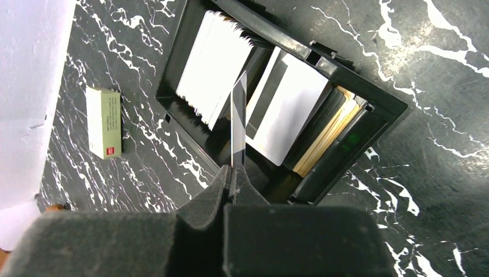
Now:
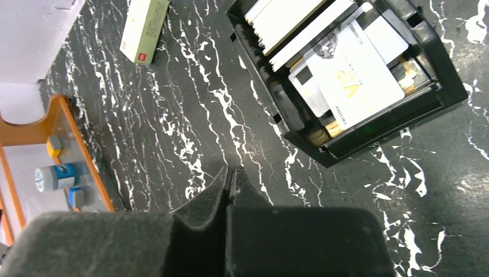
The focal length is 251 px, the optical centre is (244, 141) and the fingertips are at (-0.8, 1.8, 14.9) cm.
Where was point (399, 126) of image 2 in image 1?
[362, 148]
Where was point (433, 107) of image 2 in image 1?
[381, 124]
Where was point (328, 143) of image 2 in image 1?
[299, 186]
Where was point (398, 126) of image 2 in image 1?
[361, 149]
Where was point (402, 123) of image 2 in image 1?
[363, 145]
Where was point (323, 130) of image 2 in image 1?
[292, 174]
